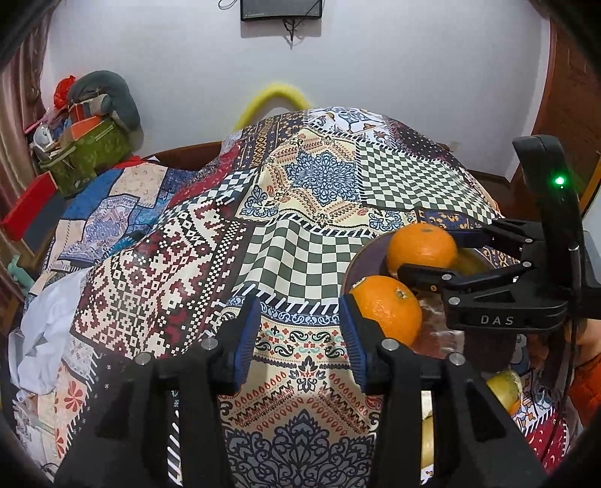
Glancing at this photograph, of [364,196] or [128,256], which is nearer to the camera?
[128,256]

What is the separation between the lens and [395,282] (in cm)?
16.0

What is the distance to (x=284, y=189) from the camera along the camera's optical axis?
1.083 ft

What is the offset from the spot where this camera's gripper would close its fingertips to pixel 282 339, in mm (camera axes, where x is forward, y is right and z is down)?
(41, -15, 42)

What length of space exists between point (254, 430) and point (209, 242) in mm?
178

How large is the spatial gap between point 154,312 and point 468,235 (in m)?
0.301

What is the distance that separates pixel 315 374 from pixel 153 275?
18.2 centimetres

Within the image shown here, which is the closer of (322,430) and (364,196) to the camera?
(322,430)

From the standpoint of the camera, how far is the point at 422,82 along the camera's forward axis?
39.96 inches

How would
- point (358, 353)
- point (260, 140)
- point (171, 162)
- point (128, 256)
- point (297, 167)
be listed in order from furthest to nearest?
point (171, 162) > point (260, 140) > point (297, 167) > point (128, 256) > point (358, 353)

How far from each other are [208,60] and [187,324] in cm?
132.5

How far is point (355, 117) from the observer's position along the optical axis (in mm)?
468

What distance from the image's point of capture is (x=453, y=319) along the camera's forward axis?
108 millimetres

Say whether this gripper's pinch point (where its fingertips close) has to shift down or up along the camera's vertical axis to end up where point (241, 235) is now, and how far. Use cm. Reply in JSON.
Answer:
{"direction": "up", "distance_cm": 4.2}

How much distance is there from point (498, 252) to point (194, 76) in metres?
1.448

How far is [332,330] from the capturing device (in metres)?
0.176

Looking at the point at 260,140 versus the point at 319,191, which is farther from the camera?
the point at 260,140

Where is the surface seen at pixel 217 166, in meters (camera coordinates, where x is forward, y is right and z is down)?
(0.451, -0.179, -0.162)

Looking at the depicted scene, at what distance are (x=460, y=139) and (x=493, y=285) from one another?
1792 millimetres

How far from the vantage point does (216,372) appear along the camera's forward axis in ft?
0.216

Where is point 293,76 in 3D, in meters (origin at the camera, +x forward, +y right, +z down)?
(1.017, -0.044, -0.899)

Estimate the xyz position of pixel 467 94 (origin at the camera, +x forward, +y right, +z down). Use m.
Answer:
(1.020, 1.135, -1.005)

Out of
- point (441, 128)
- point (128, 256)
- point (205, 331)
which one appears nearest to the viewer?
point (205, 331)

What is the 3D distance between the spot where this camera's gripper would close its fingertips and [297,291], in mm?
77

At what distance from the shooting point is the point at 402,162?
41.1cm

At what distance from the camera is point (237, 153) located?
46.0 centimetres

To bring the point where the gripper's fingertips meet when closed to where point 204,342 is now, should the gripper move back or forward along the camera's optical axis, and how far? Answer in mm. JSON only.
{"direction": "back", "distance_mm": 54}
